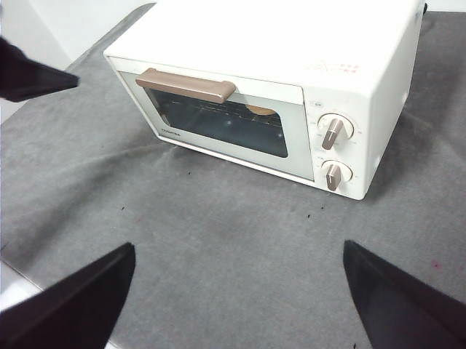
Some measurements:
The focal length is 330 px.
**Question:** Relative to the gripper's current aim, how far over and up or down is the beige handle seen at (194, 87), in m?
**Answer:** left: 0.051 m, up: 0.028 m

**Question:** Measured only along the gripper's pointing direction, how far away from the fingertips is the beige handle seen at (194, 87), in m?
**Answer:** 0.281 m

